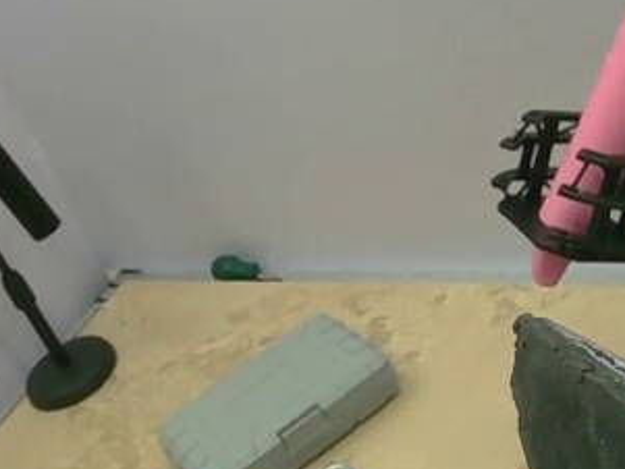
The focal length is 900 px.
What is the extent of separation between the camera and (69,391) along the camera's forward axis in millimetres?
961

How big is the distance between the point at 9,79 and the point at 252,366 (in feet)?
1.611

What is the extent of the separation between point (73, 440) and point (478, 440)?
0.421 m

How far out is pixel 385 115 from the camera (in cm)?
86.4

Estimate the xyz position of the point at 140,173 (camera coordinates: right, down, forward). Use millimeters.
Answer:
(-207, -73, 1064)

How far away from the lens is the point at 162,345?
996 mm

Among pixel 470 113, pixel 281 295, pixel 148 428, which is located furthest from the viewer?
pixel 281 295

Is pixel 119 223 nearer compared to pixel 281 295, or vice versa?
pixel 281 295

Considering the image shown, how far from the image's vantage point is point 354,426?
2.591 ft

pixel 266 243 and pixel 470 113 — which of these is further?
pixel 266 243

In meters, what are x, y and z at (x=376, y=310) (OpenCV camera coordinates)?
(0.063, 0.076, 0.918)

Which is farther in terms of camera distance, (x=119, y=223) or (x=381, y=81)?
(x=119, y=223)

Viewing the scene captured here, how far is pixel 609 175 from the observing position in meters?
0.467

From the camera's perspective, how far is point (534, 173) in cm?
50.3

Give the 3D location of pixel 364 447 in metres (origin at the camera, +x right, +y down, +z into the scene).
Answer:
(0.042, 0.180, 0.770)

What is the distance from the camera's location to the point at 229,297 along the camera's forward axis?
103.2cm

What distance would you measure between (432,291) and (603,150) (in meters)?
0.458

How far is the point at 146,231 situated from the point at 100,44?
0.261 meters

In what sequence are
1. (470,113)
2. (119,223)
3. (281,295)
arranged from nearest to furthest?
(470,113) < (281,295) < (119,223)

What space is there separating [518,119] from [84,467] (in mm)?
525

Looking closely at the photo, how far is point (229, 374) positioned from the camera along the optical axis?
832 mm

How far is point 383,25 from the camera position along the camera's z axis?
803 mm

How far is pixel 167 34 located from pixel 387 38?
0.789 feet
